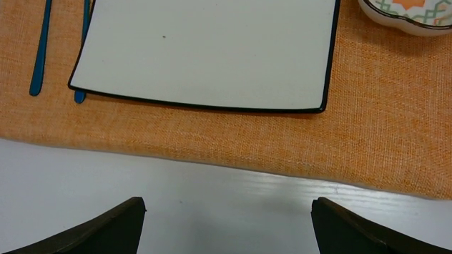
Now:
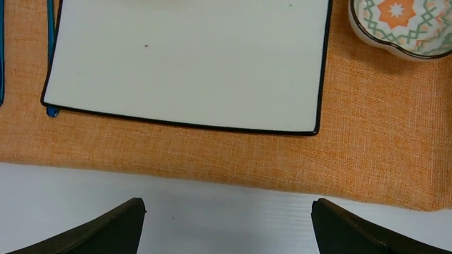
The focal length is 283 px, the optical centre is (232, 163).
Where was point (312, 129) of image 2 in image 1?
[319, 106]
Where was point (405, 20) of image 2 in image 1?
[421, 0]
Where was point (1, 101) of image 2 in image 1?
[38, 91]
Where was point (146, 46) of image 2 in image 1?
[164, 37]
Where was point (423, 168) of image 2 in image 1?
[446, 152]
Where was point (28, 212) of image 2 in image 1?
[50, 191]
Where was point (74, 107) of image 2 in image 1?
[96, 90]
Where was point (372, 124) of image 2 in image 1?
[386, 105]
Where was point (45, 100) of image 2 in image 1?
[71, 83]
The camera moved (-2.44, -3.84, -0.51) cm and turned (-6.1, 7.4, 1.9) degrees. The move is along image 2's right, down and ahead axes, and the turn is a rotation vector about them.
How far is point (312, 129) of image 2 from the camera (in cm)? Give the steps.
Match in image 1: (319, 106)
Lens distortion: small
With the camera's turn undone = (319, 106) rotated by (6.1, -7.4, -1.9) degrees = (280, 74)
Parallax in y = 74 - 129 = -55 px
Pixels from centre = 74 - 163 = -89 px
Depth = (focal length * move down - pixels from centre * move ahead) / parallax = (283 * (-3.84) - (-89) * (-0.51)) / (-55) = (-1086.72 - 45.39) / (-55) = -1132.11 / (-55) = 20.6 cm
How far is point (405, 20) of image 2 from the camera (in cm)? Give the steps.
Match in image 1: (421, 0)
Lens distortion: small
With the camera's turn undone = (421, 0) rotated by (6.1, -7.4, -1.9) degrees = (377, -34)
Parallax in y = -34 - 20 = -54 px
Pixels from centre = -34 - 163 = -197 px
Depth = (focal length * move down - pixels from centre * move ahead) / parallax = (283 * (-3.84) - (-197) * (-0.51)) / (-54) = (-1086.72 - 100.47) / (-54) = -1187.19 / (-54) = 22.0 cm
